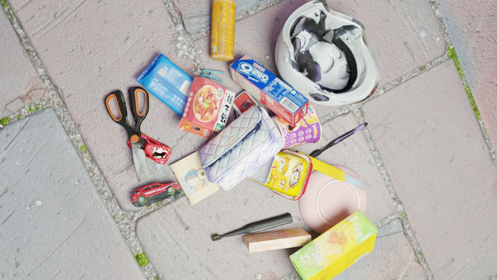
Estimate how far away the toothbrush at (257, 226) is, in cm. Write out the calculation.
Edge pixels: (211, 239), (292, 217)
True span across the view ≈ 21.4 cm
Span in pixels = sqrt((292 - 211)^2 + (239 - 217)^2) = 84 px
Focal length ≈ 360 px
Distance = focal length * true span / span in pixels = 360 * 21.4 / 84 = 91.7 cm
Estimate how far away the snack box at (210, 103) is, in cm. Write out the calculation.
Edge pixels: (215, 82), (198, 135)
True span across the view ≈ 13.0 cm
Span in pixels = sqrt((215 - 198)^2 + (135 - 82)^2) = 56 px
Distance = focal length * true span / span in pixels = 360 * 13.0 / 56 = 83.6 cm
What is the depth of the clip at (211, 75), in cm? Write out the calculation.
Edge pixels: (201, 69), (223, 73)
True span across the view ≈ 5.5 cm
Span in pixels = sqrt((223 - 201)^2 + (73 - 69)^2) = 22 px
Distance = focal length * true span / span in pixels = 360 * 5.5 / 22 = 90.0 cm
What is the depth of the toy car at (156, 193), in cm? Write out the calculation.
Edge pixels: (131, 201), (180, 185)
True span across the view ≈ 12.2 cm
Span in pixels = sqrt((180 - 131)^2 + (201 - 185)^2) = 52 px
Distance = focal length * true span / span in pixels = 360 * 12.2 / 52 = 84.5 cm
